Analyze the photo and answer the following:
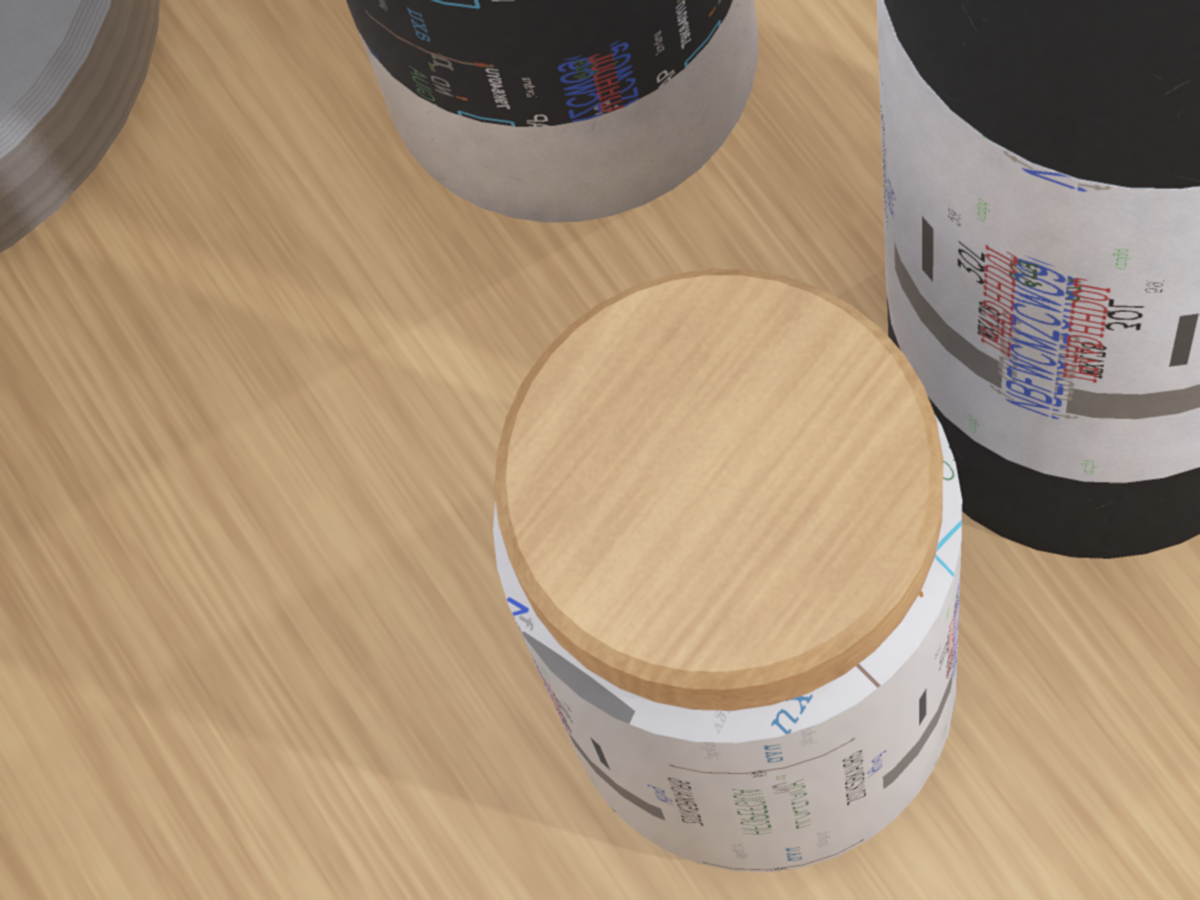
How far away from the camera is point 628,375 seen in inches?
15.68

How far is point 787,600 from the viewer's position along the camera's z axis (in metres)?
0.383

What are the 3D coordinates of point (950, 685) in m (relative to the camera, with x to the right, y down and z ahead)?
(0.058, 0.039, 0.456)

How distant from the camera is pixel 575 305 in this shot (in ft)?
1.731

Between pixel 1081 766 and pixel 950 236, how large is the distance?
0.125 meters

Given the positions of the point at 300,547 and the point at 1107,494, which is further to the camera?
the point at 300,547

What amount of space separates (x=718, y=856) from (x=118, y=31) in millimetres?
200

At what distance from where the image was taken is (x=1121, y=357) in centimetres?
41.1

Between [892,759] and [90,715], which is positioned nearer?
[892,759]

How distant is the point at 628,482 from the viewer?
39.2cm

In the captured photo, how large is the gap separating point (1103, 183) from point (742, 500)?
6.9 centimetres

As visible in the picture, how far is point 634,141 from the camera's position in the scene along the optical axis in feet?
1.673

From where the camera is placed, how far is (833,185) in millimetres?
531

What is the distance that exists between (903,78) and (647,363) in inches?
2.21

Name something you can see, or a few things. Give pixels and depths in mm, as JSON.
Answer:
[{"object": "jar", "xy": [736, 564], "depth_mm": 386}]

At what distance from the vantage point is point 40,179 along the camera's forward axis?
0.532m

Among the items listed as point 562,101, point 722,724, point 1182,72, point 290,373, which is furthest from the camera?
point 290,373

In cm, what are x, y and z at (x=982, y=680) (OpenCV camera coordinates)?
(6.9, 4.1, 49.2)
